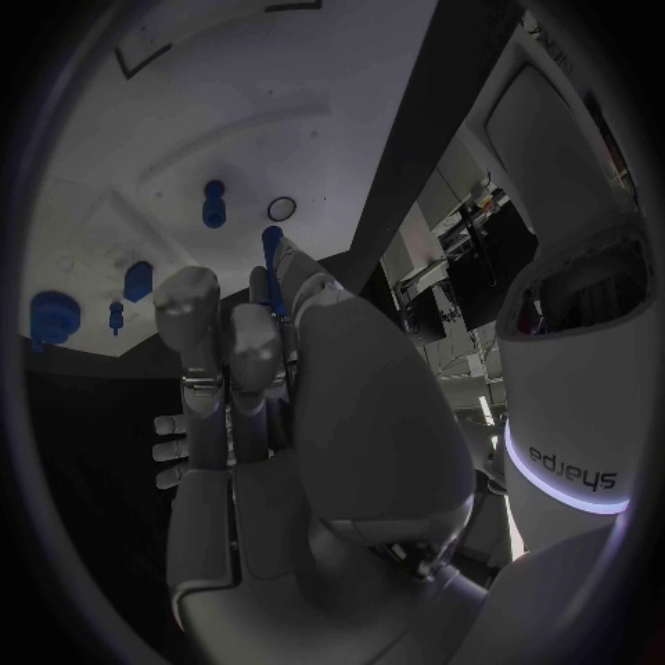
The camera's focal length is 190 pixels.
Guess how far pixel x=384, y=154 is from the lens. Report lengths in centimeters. Estimated at 11.9cm.
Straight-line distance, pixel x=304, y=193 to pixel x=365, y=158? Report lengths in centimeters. Approximately 5.2cm.
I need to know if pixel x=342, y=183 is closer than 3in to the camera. nope
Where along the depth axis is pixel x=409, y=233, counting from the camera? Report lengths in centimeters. That's 121.2cm.
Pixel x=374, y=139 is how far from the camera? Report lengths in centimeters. It's about 10.4cm away.
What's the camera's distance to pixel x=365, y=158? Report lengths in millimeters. 118mm or so.
